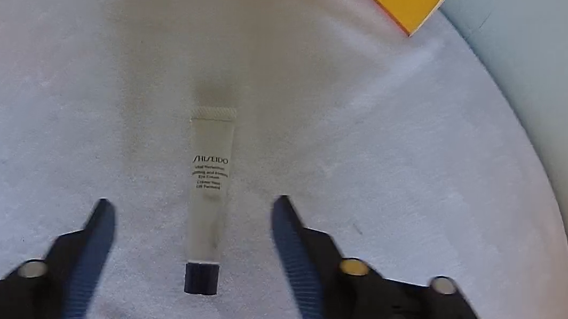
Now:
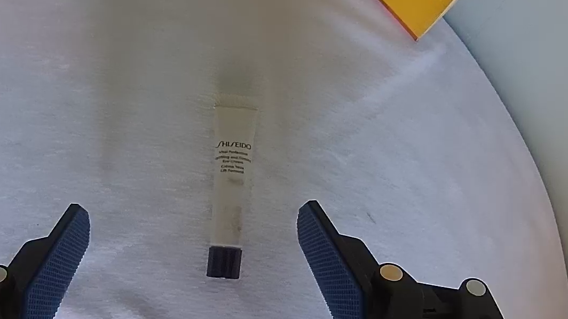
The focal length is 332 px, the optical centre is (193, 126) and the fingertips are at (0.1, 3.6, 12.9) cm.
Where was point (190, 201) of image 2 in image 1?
[169, 217]
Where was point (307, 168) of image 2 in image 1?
[291, 179]
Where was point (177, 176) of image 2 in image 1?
[157, 192]
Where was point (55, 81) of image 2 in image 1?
[40, 98]
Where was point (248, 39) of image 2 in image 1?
[229, 47]
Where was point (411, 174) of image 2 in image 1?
[404, 181]
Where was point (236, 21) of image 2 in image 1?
[217, 28]
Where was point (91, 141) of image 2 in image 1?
[75, 158]
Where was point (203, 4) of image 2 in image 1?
[184, 12]
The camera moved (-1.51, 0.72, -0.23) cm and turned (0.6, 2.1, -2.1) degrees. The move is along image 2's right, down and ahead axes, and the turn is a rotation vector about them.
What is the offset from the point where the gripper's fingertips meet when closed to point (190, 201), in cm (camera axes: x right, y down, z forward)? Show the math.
In image 1: (169, 217)
Lens distortion: small
With the camera's turn undone = (169, 217) rotated by (-0.6, -2.1, 2.1) degrees = (153, 220)
Parallax in x = 153 - 190 = -37 px
Pixels from centre = 153 - 193 = -40 px
Depth = (focal length * move right - pixels from centre * move ahead) / parallax = (332 * (-1.51) - (-40) * (-0.23)) / (-37) = (-501.32 - 9.2) / (-37) = -510.52 / (-37) = 13.8 cm
Right of the camera = (x - centre x) * depth / focal length = (190 - 193) * 13.8 / 332 = -0.1 cm
Down from the camera = (y - centre y) * depth / focal length = (201 - 126) * 13.8 / 332 = 3.1 cm
Offset = (right, down, depth) - fingertips = (-0.1, 3.1, 13.8) - (0.1, 3.6, 12.9) = (-0.2, -0.5, 0.9) cm
If I closed now, would that point be between the fingertips? maybe
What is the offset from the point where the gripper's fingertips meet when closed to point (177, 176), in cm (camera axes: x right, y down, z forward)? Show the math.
In image 1: (157, 192)
Lens distortion: small
With the camera's turn undone = (157, 192) rotated by (-0.6, -2.1, 2.1) degrees = (142, 194)
Parallax in x = 142 - 177 = -35 px
Pixels from centre = 142 - 193 = -51 px
Depth = (focal length * move right - pixels from centre * move ahead) / parallax = (332 * (-1.51) - (-51) * (-0.23)) / (-35) = (-501.32 - 11.73) / (-35) = -513.05 / (-35) = 14.7 cm
Right of the camera = (x - centre x) * depth / focal length = (177 - 193) * 14.7 / 332 = -0.7 cm
Down from the camera = (y - centre y) * depth / focal length = (176 - 126) * 14.7 / 332 = 2.2 cm
Offset = (right, down, depth) - fingertips = (-0.7, 2.2, 14.7) - (0.1, 3.6, 12.9) = (-0.8, -1.4, 1.8) cm
If I closed now, would that point be between the fingertips? no
